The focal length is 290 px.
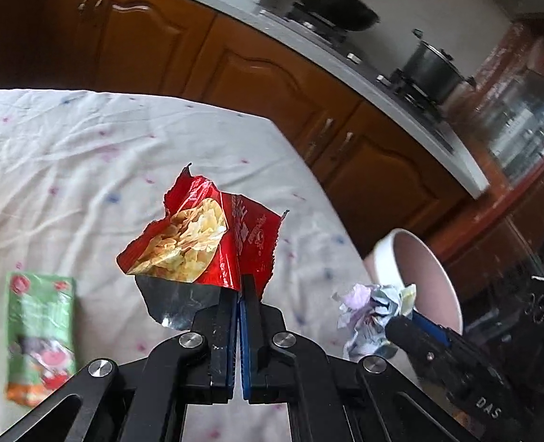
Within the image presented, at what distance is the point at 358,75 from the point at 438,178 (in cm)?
38.7

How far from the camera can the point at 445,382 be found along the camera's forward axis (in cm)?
13.1

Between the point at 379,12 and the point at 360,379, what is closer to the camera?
the point at 360,379

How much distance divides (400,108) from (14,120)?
84.9 centimetres

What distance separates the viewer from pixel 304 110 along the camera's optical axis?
0.774 m

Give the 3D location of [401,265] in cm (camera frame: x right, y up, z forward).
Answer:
(24.0, -8.3, 49.9)

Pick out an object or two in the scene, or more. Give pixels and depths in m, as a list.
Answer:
- wad (373, 313): 0.181 m
- white dotted cloth (96, 154): 0.257 m
- red chip bag (200, 241): 0.118 m
- bin (421, 271): 0.487 m
- green wrapper (40, 338): 0.123 m
- wok (336, 0): 0.706 m

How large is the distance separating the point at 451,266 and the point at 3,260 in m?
1.018

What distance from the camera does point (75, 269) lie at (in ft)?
0.604

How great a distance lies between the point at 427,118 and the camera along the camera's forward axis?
0.894 m

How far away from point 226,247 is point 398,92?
0.973m

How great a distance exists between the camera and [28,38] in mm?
727

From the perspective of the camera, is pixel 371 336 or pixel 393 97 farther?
pixel 393 97

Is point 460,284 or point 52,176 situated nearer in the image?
point 52,176

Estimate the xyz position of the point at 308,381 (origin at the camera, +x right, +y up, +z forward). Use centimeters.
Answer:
(1.0, -4.0, 6.4)

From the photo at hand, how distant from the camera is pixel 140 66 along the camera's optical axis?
2.566 feet

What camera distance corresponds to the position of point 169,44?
0.720 meters

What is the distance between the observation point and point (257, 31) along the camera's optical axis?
655 mm
